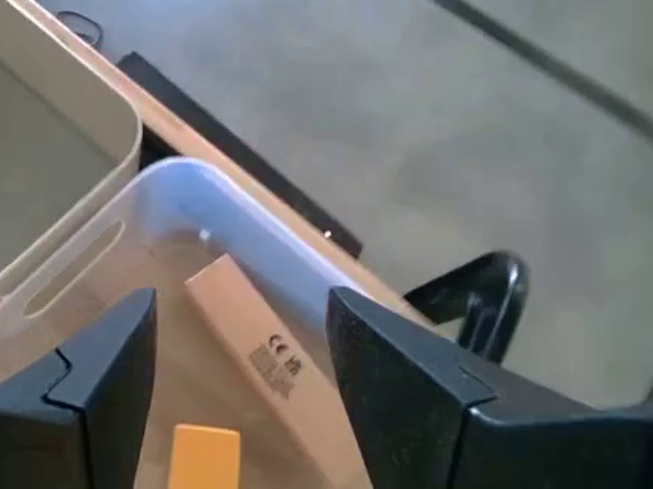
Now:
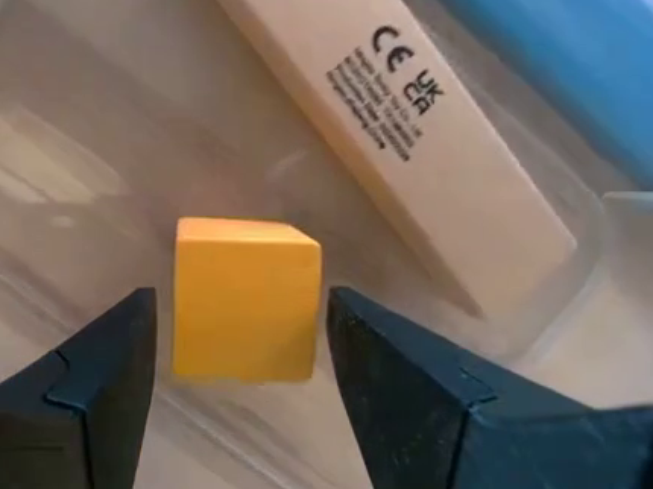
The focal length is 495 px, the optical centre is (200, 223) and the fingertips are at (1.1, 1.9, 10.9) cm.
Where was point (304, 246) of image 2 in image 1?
[232, 435]
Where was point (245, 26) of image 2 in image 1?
[214, 330]
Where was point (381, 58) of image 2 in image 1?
[274, 349]
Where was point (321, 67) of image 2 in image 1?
[246, 352]
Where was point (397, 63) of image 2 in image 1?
[281, 351]
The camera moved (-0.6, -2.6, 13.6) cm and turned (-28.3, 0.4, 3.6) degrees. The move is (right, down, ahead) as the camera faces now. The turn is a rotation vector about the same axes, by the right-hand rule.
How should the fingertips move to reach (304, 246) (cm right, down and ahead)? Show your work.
Match in image 1: (232, 435)
Lens distortion: small
With the camera's turn undone = (232, 435) rotated by (28.3, -0.4, -3.6) degrees = (231, 177)
Shift in x = 231 - 304 = -73 px
Pixels from centre = 231 - 200 = 31 px
Depth = (focal length * move right - pixels from centre * move ahead) / shift = (495 * (-0.6) - 31 * 13.6) / (-73) = (-297 - 421.6) / (-73) = -718.6 / (-73) = 9.8 cm
Right of the camera = (x - centre x) * depth / focal length = (304 - 200) * 9.8 / 495 = 2.1 cm
Down from the camera = (y - centre y) * depth / focal length = (246 - 223) * 9.8 / 495 = 0.5 cm
Offset = (right, down, depth) - fingertips = (2.1, 0.5, 9.8) - (1.1, 1.9, 10.9) = (1.0, -1.4, -1.1) cm
Would closing now pinch that exact spot? maybe
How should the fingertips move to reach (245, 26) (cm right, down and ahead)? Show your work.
Match in image 1: (214, 330)
Lens distortion: small
With the camera's turn undone = (214, 330) rotated by (28.3, -0.4, -3.6) degrees = (210, 79)
Shift in y = 79 - 26 = 53 px
Pixels from centre = 79 - 223 = -144 px
Depth = (focal length * move down - pixels from centre * move ahead) / shift = (495 * (-2.6) - (-144) * 13.6) / 53 = (-1287 - (-1958.4)) / 53 = 671.4 / 53 = 12.7 cm
Right of the camera = (x - centre x) * depth / focal length = (245 - 200) * 12.7 / 495 = 1.2 cm
Down from the camera = (y - centre y) * depth / focal length = (26 - 223) * 12.7 / 495 = -5.1 cm
Offset = (right, down, depth) - fingertips = (1.2, -5.1, 12.7) - (1.1, 1.9, 10.9) = (0.1, -7.0, 1.8) cm
Would closing now pinch that exact spot? no
